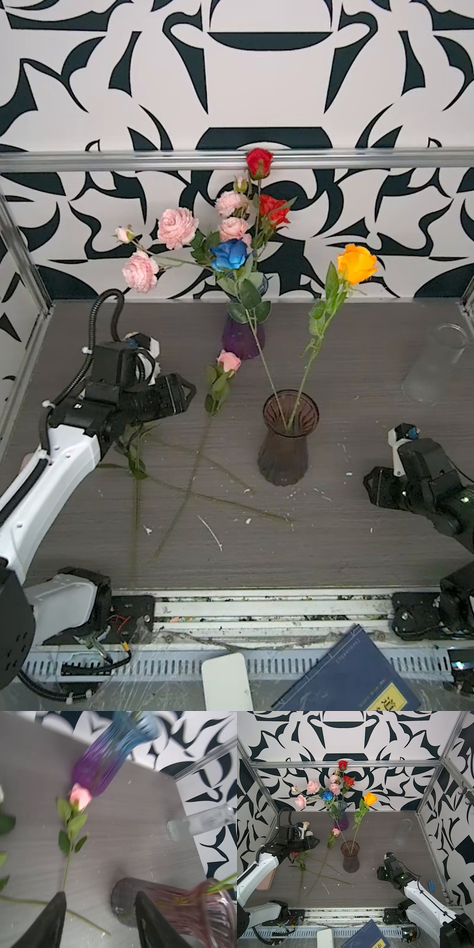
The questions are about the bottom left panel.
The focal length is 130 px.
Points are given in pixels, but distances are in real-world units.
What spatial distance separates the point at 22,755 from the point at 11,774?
0.059m

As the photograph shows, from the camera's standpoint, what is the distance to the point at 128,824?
0.467m

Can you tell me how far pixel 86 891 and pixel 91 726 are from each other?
48.8cm

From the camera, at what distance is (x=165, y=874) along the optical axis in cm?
51.2

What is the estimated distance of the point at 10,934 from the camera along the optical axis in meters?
0.205

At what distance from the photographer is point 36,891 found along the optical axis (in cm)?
24.3

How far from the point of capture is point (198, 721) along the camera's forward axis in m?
0.539

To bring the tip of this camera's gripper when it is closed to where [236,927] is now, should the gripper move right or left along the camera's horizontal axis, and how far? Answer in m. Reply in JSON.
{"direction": "right", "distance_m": 0.175}

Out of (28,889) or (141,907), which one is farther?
(28,889)

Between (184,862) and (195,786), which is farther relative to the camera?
(195,786)

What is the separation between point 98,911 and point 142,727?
15.41 inches

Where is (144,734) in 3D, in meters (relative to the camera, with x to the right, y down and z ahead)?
(0.042, -0.147, 0.223)

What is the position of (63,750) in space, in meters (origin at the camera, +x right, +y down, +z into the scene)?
(-0.168, -0.223, 0.372)

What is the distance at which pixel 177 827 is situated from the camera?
594 mm

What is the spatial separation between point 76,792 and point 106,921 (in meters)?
0.300

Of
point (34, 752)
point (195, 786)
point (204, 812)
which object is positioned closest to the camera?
point (34, 752)

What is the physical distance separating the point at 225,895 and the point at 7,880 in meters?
0.350

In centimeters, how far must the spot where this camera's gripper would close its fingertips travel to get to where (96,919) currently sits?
26.3

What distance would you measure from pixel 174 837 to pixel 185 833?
46 millimetres

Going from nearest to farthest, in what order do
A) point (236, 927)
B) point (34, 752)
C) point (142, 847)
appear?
point (236, 927) < point (34, 752) < point (142, 847)

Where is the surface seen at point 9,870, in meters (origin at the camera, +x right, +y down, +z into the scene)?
(-0.203, 0.071, 0.223)

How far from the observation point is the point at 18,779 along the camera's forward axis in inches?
10.63

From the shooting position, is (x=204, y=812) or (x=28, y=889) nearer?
(x=28, y=889)

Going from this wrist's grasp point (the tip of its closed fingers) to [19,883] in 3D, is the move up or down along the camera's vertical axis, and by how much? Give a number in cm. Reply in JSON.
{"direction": "down", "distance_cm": 4.8}

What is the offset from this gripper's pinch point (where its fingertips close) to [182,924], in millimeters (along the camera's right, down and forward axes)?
(111, 89, 132)

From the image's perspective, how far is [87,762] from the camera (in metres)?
0.302

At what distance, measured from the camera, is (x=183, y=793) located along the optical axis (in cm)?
85.0
